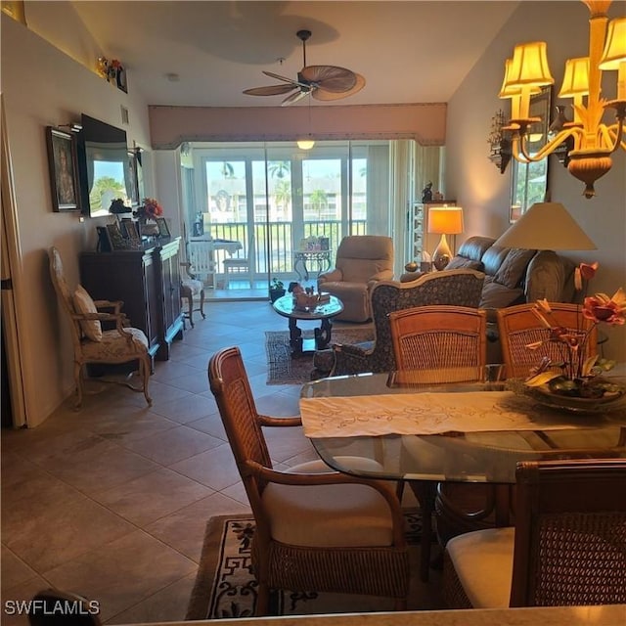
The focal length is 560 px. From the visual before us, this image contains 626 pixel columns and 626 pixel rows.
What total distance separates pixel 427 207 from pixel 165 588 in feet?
19.8

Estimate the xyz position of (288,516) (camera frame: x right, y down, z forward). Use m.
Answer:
(-0.08, 0.64, 1.75)

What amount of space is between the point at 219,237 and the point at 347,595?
23.7 feet

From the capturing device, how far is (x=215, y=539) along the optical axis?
7.90 ft

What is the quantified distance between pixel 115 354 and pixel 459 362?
8.34 feet

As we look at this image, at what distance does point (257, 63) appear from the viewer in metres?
6.00

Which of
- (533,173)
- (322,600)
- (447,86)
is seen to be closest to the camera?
(322,600)

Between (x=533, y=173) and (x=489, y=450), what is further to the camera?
(x=533, y=173)

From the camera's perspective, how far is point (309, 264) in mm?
9008

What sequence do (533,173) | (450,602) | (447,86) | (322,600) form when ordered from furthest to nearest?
(447,86), (533,173), (322,600), (450,602)

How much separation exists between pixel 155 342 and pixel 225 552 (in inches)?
117

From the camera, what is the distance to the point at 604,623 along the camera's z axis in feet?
2.37

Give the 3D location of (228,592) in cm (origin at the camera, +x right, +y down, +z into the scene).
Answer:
(-32, 104, 208)

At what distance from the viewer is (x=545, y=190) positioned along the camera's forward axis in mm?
4781

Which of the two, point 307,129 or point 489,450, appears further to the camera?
point 307,129

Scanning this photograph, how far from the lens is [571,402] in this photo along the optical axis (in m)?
1.78

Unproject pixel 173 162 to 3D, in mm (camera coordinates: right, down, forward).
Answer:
(-1848, -1991, 7391)

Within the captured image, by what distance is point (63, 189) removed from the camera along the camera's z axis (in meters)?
4.16

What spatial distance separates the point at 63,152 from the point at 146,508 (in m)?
2.84

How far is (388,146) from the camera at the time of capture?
8602 millimetres

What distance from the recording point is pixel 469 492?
2.62m

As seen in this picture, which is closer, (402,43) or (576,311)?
(576,311)

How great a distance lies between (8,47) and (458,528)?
3602mm
